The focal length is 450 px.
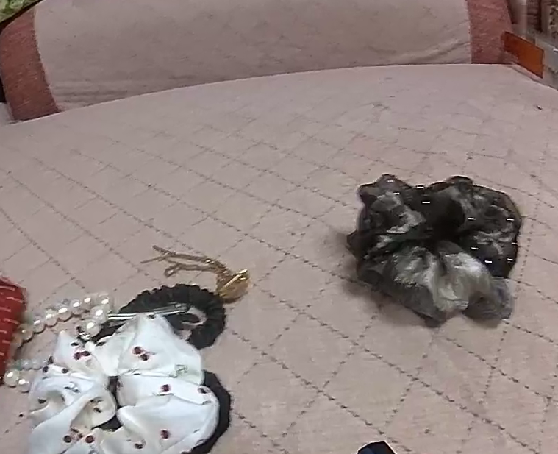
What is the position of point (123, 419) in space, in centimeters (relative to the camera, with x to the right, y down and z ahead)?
(-5.6, 7.1, 14.9)

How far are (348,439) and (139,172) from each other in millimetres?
285

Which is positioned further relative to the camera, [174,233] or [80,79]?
[80,79]

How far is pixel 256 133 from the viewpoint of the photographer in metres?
0.41

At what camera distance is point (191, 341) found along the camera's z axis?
213mm

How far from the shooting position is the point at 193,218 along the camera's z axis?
312 millimetres

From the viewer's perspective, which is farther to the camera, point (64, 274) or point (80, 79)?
point (80, 79)

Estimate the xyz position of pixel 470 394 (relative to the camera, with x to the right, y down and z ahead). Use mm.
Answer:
(93, 70, 187)

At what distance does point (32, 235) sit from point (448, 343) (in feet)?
0.97

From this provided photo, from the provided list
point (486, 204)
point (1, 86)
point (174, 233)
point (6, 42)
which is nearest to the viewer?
point (486, 204)

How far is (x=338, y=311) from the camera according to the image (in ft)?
0.77

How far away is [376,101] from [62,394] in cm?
41.9

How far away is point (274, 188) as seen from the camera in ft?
1.10

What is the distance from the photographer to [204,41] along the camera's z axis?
0.58m

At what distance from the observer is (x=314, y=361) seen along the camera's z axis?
0.21m

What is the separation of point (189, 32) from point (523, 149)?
0.43 m

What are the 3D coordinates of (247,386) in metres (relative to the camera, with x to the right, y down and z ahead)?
(-0.013, 0.072, 0.197)

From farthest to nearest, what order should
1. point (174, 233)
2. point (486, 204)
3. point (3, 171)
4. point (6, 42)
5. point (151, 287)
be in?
point (6, 42) > point (3, 171) > point (174, 233) > point (151, 287) > point (486, 204)

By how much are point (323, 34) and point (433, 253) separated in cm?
45.4

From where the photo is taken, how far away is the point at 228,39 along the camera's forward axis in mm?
577

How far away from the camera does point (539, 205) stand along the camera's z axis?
0.30m

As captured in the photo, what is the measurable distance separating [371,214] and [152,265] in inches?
5.38
